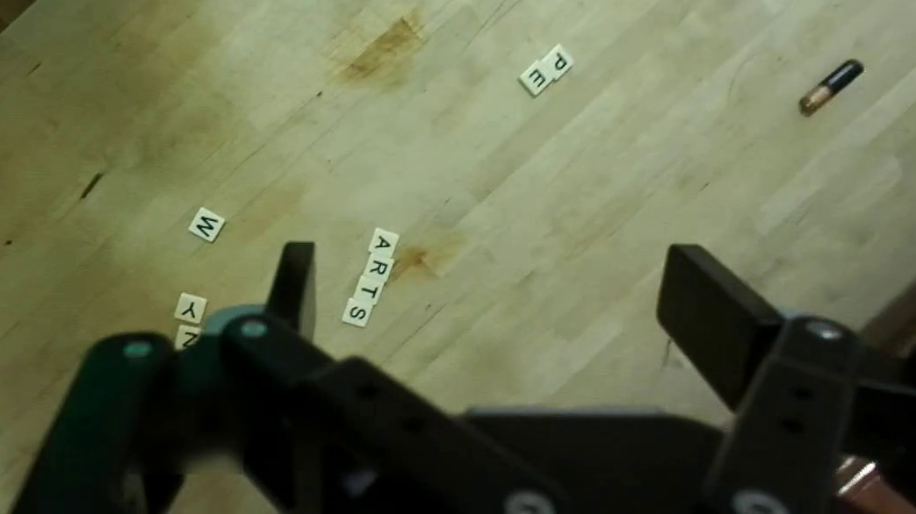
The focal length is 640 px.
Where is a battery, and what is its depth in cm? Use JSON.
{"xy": [831, 88], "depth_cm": 49.5}
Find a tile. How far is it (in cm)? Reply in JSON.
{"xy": [383, 243], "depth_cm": 46.8}
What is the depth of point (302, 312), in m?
0.130
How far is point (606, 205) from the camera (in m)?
0.492
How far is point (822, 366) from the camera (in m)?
0.101
